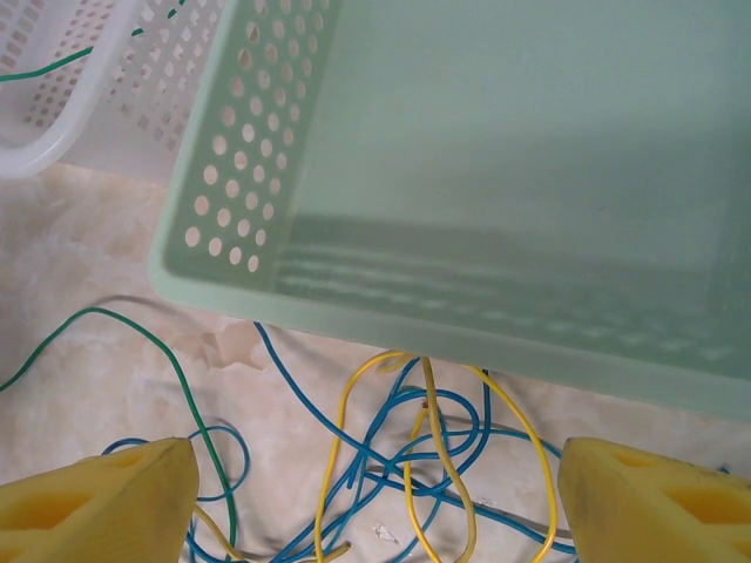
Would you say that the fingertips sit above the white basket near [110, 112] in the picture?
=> no
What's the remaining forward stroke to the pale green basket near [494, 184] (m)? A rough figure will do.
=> 0.17
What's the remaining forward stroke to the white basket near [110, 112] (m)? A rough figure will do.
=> 0.15
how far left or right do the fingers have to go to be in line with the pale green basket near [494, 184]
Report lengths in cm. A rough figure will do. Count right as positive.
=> 6
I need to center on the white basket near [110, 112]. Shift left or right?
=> left
